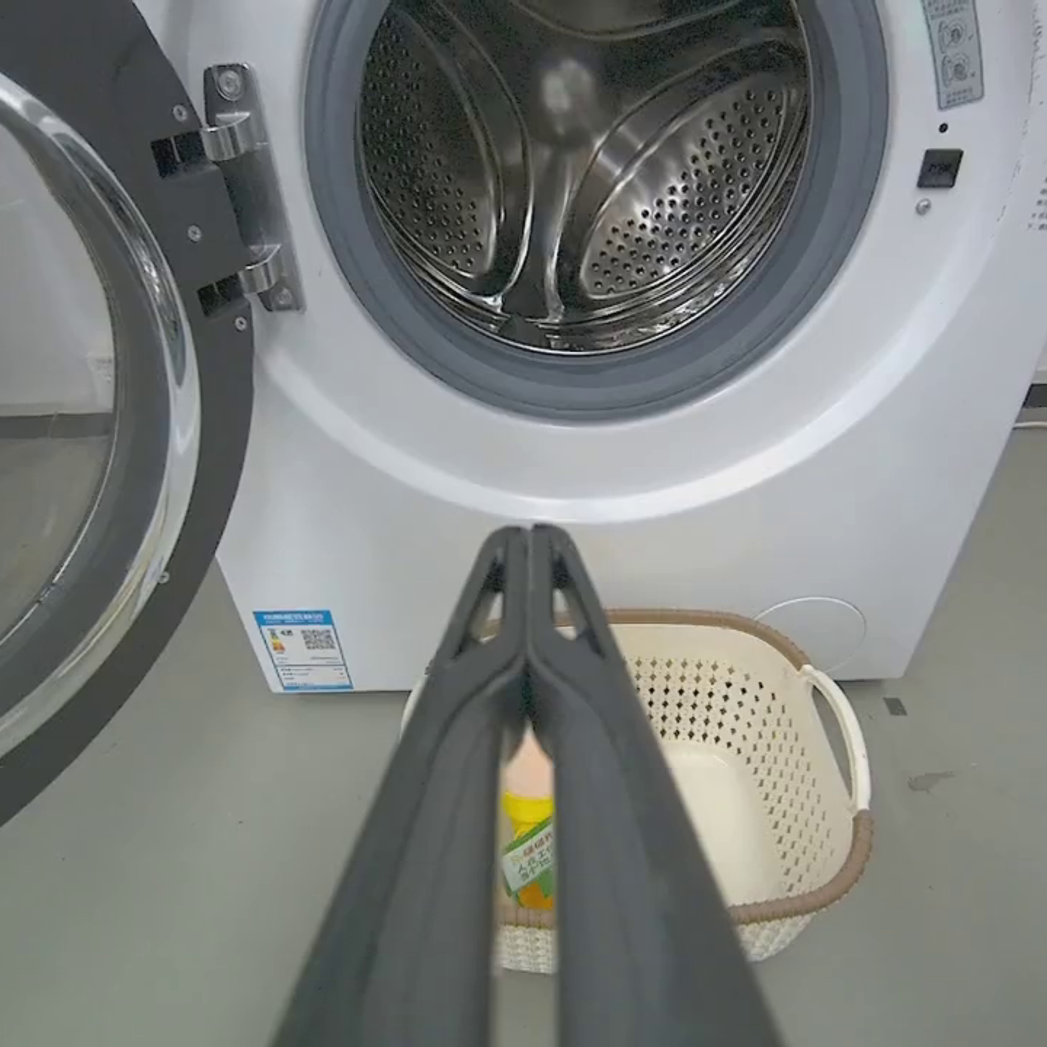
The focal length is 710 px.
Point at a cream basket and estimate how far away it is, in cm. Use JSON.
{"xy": [730, 685], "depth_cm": 60.3}
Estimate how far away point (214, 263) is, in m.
0.38
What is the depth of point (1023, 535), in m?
0.88
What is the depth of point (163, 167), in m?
0.35
